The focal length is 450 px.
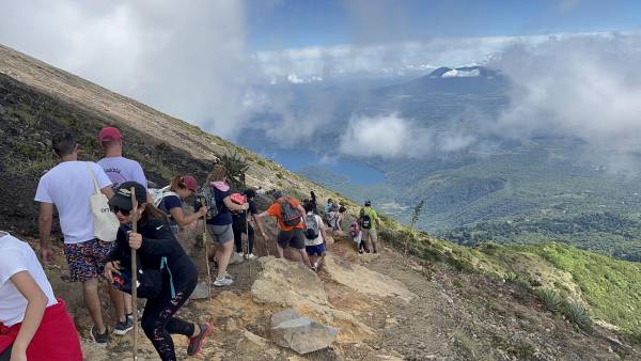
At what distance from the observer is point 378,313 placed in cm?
1066

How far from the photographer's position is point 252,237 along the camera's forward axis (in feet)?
35.2

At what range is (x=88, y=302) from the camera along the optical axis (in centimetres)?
578

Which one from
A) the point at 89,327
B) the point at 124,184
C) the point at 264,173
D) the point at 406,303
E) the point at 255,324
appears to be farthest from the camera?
the point at 264,173

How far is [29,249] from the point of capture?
331 centimetres

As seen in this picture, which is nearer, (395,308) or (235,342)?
(235,342)

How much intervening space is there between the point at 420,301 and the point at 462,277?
672 centimetres

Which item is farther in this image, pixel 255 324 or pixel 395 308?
pixel 395 308

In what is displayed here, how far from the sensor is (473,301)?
14.8 meters

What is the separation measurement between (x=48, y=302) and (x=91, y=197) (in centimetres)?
209

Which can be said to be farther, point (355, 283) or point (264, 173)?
point (264, 173)

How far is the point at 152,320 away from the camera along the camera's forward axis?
5.05 meters

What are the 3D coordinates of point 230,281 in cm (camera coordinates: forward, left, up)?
(905, 181, -202)

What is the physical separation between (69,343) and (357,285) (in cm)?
930

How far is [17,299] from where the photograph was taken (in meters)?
3.28

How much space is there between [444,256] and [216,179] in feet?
55.9

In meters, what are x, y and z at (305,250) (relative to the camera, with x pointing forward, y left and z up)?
(11.72, 0.40, -1.81)

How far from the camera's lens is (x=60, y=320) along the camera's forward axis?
11.4 feet

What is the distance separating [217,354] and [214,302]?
168cm

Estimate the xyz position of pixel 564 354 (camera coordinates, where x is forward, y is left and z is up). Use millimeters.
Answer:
(12656, -6838, -4863)

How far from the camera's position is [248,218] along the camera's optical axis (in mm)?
11211

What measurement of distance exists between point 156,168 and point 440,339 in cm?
1329

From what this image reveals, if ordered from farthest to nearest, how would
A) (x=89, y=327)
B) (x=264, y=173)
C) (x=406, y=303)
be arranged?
(x=264, y=173) > (x=406, y=303) > (x=89, y=327)
